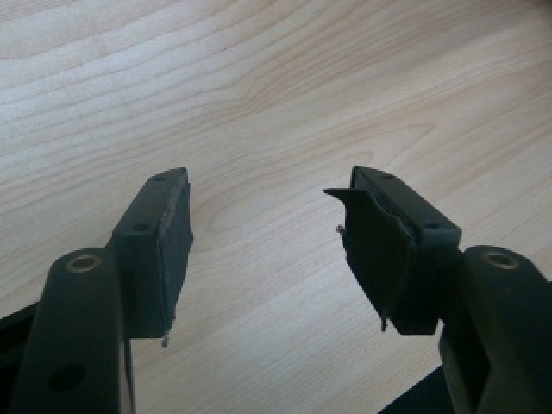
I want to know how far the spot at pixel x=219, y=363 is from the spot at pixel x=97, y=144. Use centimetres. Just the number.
12.2
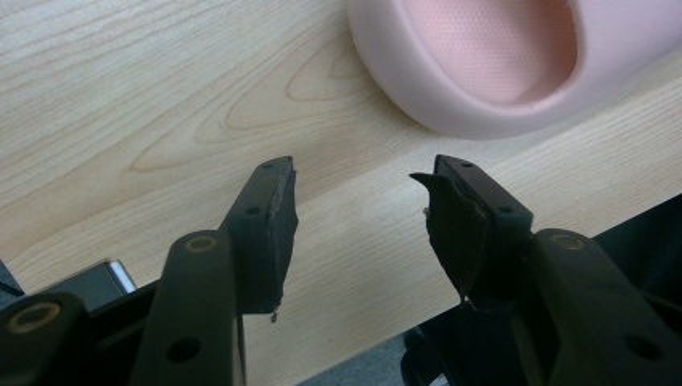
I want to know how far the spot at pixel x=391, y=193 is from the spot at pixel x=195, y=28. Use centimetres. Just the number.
11.2
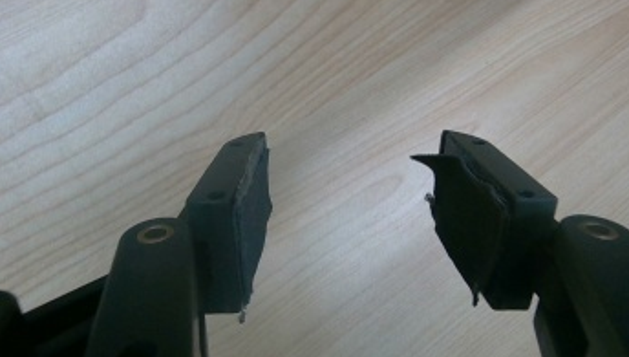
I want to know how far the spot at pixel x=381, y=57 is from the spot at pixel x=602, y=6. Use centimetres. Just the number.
13.9
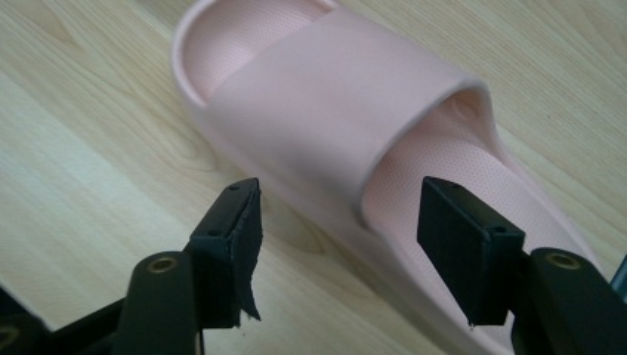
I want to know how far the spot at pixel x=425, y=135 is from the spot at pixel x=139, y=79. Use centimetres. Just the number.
17.3
